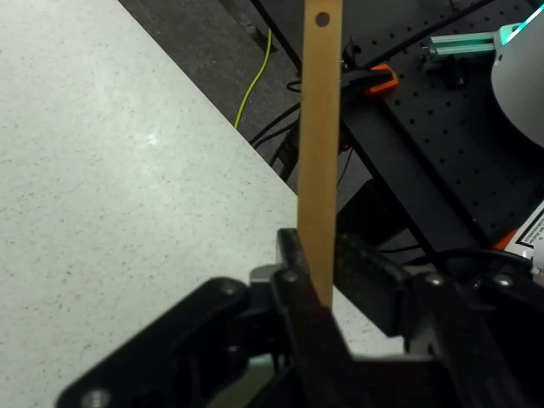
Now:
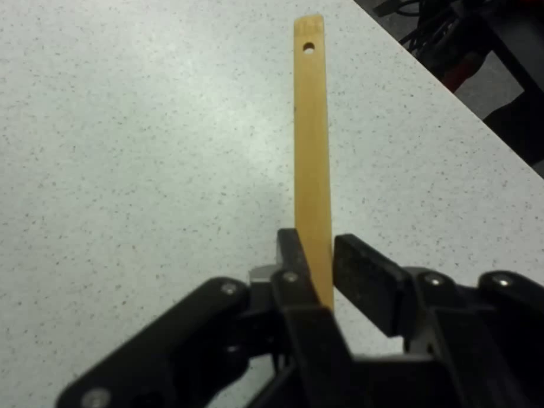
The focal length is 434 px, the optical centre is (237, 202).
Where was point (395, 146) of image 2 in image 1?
[230, 228]
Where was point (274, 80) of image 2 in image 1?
[128, 167]
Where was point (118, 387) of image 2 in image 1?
on the gripper
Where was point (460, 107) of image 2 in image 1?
[289, 194]
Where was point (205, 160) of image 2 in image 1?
[55, 241]
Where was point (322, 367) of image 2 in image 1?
on the gripper
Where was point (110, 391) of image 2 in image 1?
on the gripper
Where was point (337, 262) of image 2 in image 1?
on the gripper
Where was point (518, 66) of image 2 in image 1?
[362, 151]
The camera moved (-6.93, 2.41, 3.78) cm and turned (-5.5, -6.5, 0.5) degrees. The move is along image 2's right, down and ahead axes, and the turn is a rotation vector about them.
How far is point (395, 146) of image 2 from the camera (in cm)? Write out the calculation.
Same point in image 1: (230, 228)
Lens distortion: small
With the camera's turn undone = (230, 228) rotated by (5.5, 6.5, -0.5) degrees = (279, 186)
Shift in x = 279 − 395 = -116 px
Pixels from centre = 279 − 237 = 42 px
Depth = (focal length × move right − pixels from centre × move ahead) / shift = (434 × (-6.93) − 42 × 3.78) / (-116) = (-3007.62 − 158.76) / (-116) = -3166.38 / (-116) = 27.3 cm
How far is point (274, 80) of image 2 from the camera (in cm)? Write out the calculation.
Same point in image 1: (128, 167)
Lens distortion: small
With the camera's turn undone = (128, 167) rotated by (5.5, 6.5, -0.5) degrees = (178, 127)
Shift in x = 178 − 274 = -96 px
Pixels from centre = 178 − 237 = -59 px
Depth = (focal length × move right − pixels from centre × move ahead) / shift = (434 × (-6.93) − (-59) × 3.78) / (-96) = (-3007.62 − (-223.02)) / (-96) = -2784.6 / (-96) = 29.0 cm
